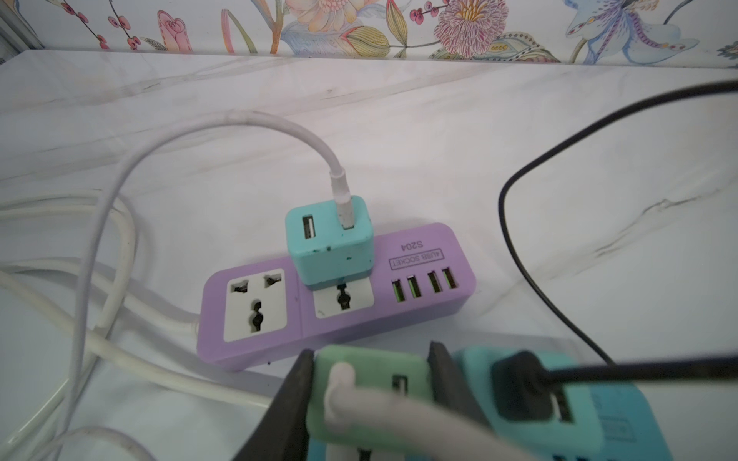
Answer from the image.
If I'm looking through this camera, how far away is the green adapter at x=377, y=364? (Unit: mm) About 85 millimeters
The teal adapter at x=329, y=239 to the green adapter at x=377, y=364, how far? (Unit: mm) About 53 millimeters
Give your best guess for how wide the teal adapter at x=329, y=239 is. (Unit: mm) About 39 millimeters
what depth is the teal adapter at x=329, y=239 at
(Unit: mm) About 118 millimeters
